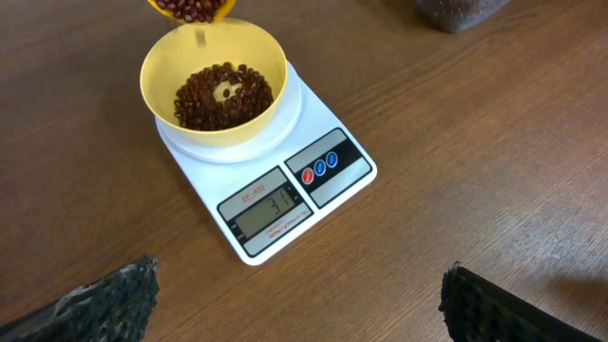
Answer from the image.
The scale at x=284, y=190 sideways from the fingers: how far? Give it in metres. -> left: 0.018 metres
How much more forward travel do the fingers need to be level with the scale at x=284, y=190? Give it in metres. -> roughly 0.177 metres
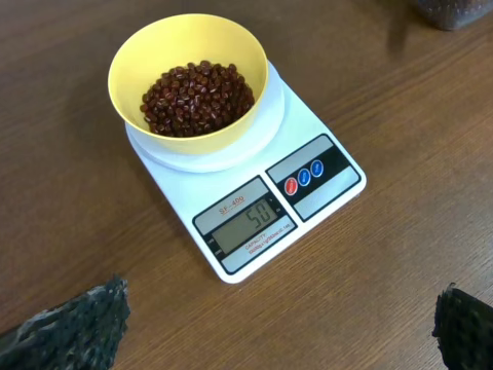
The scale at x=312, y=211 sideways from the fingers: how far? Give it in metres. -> right: 0.022 metres
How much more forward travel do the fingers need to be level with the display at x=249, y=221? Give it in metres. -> roughly 0.163 metres
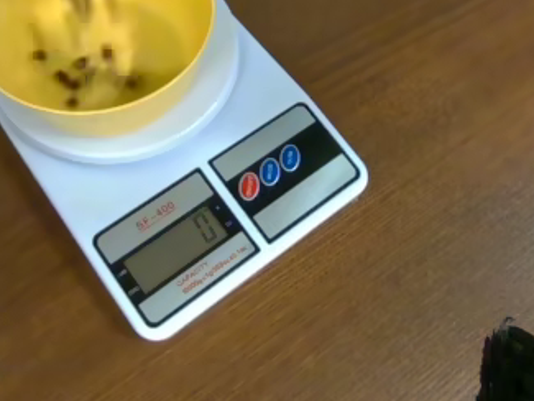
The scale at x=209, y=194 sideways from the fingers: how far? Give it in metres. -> left: 0.018 metres
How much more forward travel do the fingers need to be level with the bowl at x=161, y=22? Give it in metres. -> roughly 0.239 metres
